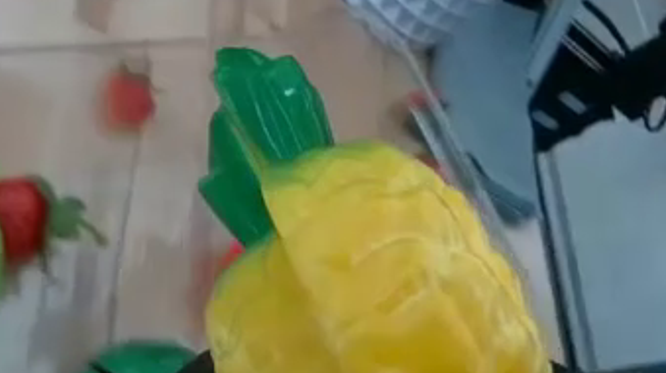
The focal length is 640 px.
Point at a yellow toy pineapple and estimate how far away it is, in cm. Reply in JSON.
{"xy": [380, 364], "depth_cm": 7.4}
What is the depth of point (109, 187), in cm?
29.6
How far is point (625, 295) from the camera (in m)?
2.715
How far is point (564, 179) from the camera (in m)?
2.732
